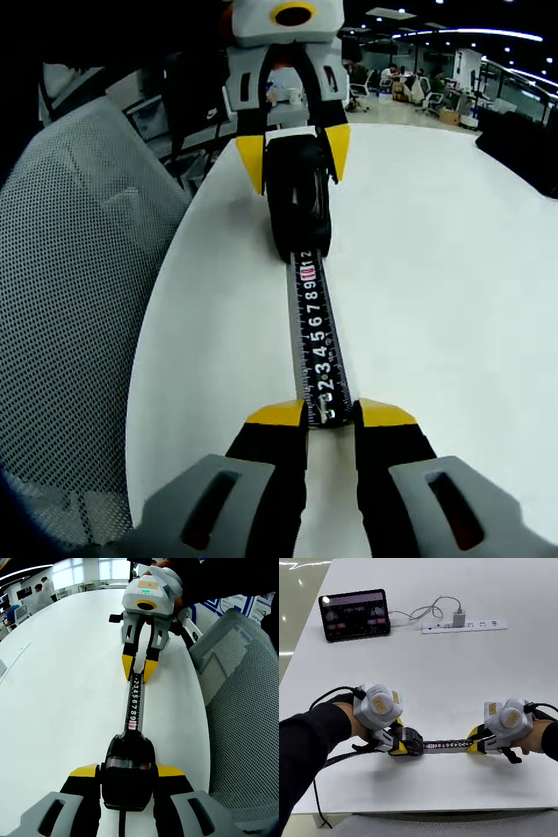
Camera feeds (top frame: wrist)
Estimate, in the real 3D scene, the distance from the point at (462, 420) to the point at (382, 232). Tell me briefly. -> Straight line: 16.7 centimeters.
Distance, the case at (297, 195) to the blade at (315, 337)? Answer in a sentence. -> That's roughly 9.3 centimeters.
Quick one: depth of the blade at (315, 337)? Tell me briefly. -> Looks like 13.9 centimeters.
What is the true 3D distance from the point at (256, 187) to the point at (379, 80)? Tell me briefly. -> About 582.9 centimeters, straight-line.
